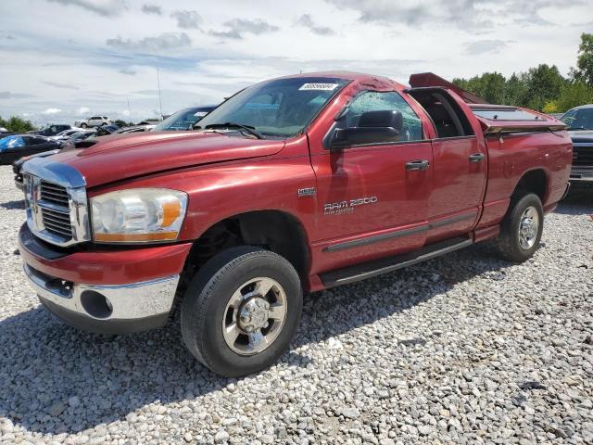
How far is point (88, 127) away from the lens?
4647 cm

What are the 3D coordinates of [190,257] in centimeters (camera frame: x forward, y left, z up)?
(297, 64, -21)

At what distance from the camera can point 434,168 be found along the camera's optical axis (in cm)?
383

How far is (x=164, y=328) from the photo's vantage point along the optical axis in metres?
3.63

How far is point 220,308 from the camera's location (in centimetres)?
271

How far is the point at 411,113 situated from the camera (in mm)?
3910

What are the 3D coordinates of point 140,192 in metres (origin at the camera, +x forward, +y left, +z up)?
(2.52, 0.81, 0.16)

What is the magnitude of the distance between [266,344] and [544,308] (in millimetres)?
2422

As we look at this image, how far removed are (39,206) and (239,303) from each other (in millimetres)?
1320

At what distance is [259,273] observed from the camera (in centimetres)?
283

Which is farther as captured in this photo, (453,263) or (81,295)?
(453,263)

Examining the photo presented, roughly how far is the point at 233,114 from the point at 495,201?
2587 mm

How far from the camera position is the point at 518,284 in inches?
180

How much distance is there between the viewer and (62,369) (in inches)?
121

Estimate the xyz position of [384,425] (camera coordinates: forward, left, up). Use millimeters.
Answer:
(2533, -453, -1053)

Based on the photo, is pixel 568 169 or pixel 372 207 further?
pixel 568 169

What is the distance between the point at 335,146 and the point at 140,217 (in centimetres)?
134

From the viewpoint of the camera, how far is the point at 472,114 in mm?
4445

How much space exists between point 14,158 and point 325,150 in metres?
17.2

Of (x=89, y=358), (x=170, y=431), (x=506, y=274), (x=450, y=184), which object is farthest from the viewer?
(x=506, y=274)

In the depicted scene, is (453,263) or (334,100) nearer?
(334,100)

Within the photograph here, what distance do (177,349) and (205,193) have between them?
1.28 metres

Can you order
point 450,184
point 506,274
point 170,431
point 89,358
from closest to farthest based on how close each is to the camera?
1. point 170,431
2. point 89,358
3. point 450,184
4. point 506,274
